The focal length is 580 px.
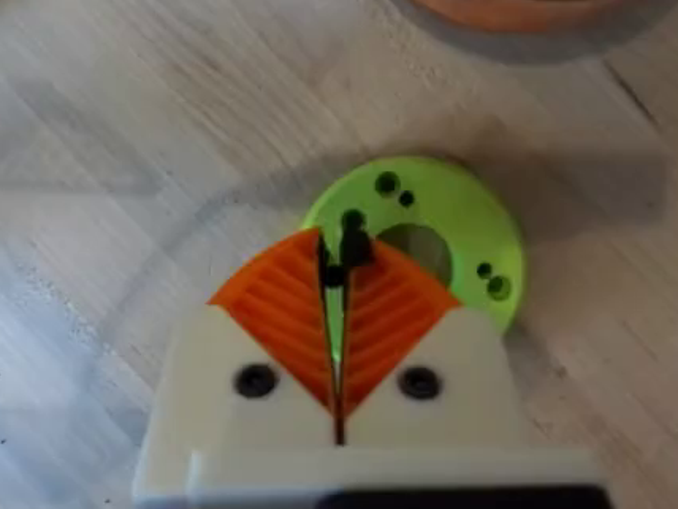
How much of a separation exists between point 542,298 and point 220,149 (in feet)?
0.48

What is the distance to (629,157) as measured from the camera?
236 millimetres

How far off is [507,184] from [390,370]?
0.351 feet

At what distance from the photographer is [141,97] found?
0.23 metres

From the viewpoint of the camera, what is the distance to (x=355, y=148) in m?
0.24

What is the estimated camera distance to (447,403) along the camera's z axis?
155mm

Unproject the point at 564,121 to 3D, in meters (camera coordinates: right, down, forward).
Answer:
(0.091, -0.054, 0.234)

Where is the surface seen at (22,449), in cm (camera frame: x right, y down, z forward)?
(-13.9, 8.6, 25.3)

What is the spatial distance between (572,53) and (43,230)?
0.23 m

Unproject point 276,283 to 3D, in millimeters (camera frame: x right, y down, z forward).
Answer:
(-20, 9, 189)

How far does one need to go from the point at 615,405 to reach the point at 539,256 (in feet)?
0.23

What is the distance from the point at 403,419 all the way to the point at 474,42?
0.16 meters

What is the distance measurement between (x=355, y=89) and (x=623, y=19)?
109 millimetres

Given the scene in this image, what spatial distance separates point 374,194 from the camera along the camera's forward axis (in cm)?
22.0

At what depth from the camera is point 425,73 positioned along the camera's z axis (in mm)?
233

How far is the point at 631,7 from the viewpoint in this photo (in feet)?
0.75

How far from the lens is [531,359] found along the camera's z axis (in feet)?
0.81

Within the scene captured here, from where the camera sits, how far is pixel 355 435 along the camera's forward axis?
144mm
